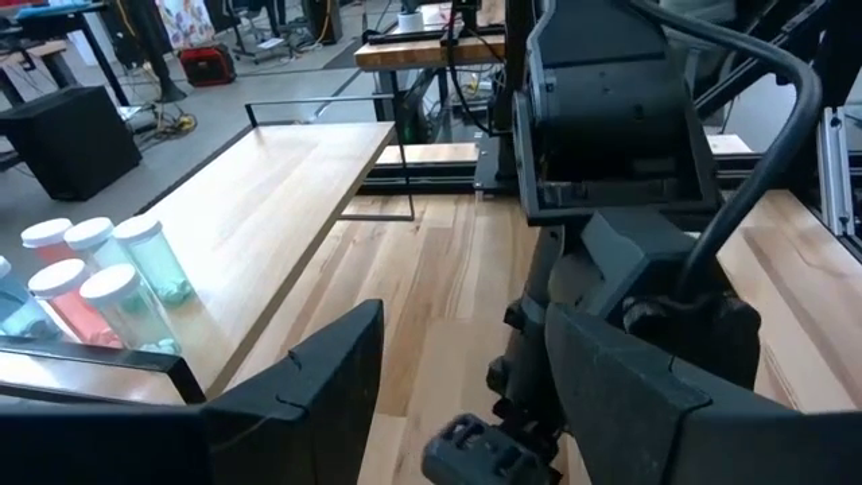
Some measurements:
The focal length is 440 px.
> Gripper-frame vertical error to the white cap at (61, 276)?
Down by 4.0 cm
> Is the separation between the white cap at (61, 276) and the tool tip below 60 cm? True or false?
True
